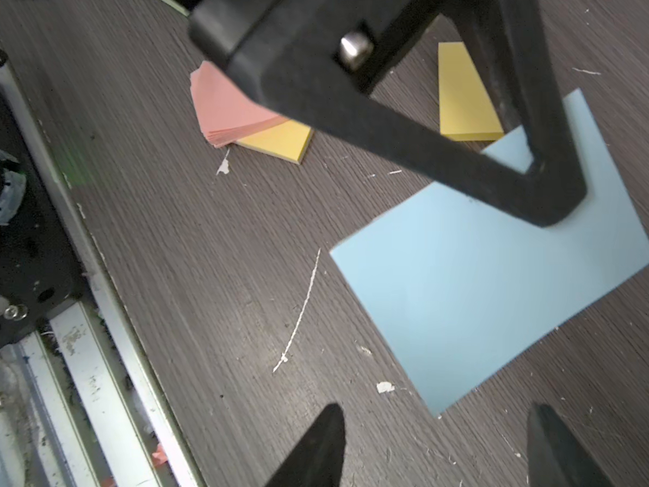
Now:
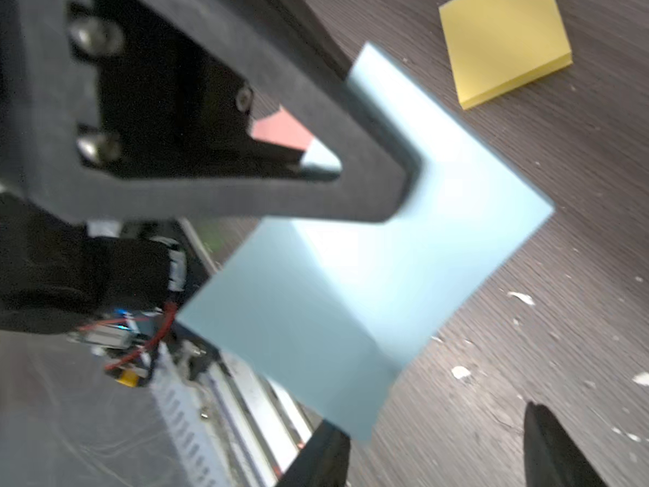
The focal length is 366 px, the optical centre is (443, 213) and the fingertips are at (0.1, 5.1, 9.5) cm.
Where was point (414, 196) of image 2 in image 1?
[573, 215]
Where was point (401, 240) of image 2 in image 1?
[539, 251]
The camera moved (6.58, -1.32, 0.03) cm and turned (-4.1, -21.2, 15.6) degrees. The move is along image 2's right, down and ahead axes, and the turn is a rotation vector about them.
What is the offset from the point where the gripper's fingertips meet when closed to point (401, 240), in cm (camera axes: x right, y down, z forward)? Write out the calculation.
In image 1: (539, 251)
Lens distortion: small
With the camera's turn undone = (539, 251) rotated by (4.1, 21.2, -15.6) degrees = (710, 176)
Shift in x = 710 − 401 = 309 px
Pixels from centre = 710 − 443 = 267 px
Depth = (focal length × move right − pixels from centre × move ahead) / shift = (366 × 6.58 − 267 × 0.03) / 309 = (2408.28 − 8.01) / 309 = 2400.27 / 309 = 7.8 cm
Right of the camera = (x − centre x) × depth / focal length = (401 − 443) × 7.8 / 366 = -0.9 cm
Down from the camera = (y − centre y) × depth / focal length = (240 − 213) × 7.8 / 366 = 0.6 cm
From the fingertips = (right, down, depth) − fingertips = (-0.9, 0.6, 7.8) − (0.1, 5.1, 9.5) = (-1.0, -4.5, -1.7) cm
Between the fingers? no
